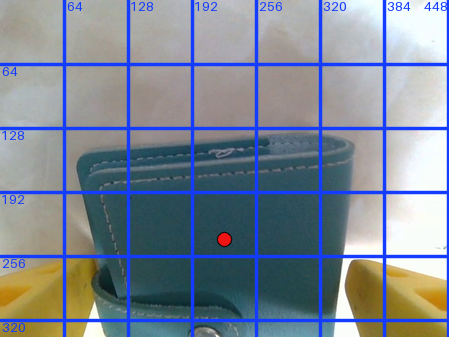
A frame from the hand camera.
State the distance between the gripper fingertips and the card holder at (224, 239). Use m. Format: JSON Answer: {"estimate_m": 0.026}
